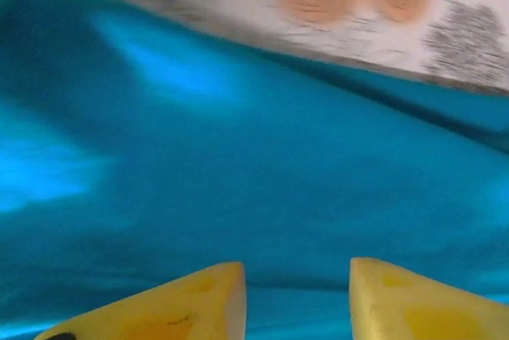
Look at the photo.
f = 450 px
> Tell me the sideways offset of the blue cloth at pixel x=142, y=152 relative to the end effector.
Left by 5 cm.
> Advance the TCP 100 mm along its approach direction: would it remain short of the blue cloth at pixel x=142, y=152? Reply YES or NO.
NO.
